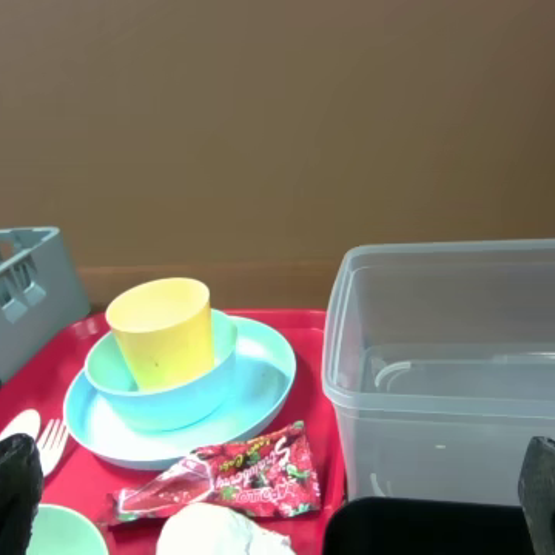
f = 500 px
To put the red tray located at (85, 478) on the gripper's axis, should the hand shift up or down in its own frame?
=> Down.
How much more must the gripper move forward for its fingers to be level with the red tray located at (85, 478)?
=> 17.9 centimetres.
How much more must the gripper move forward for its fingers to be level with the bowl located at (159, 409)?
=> 20.4 centimetres.
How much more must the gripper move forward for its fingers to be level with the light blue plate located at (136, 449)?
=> 19.3 centimetres.
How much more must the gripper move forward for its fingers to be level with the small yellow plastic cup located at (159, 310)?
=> 23.8 centimetres.
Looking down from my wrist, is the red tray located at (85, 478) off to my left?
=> Yes.
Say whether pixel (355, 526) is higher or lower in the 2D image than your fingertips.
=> Lower.
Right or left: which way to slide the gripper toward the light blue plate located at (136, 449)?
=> Left.
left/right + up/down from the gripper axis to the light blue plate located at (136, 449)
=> Left 10.2 centimetres and down 18.3 centimetres.
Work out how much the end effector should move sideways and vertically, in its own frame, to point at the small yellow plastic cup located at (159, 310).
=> Left 8.7 centimetres and down 9.7 centimetres.
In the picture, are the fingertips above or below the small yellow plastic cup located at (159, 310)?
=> Below.
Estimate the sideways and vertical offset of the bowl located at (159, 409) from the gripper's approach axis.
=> Left 8.5 centimetres and down 15.6 centimetres.
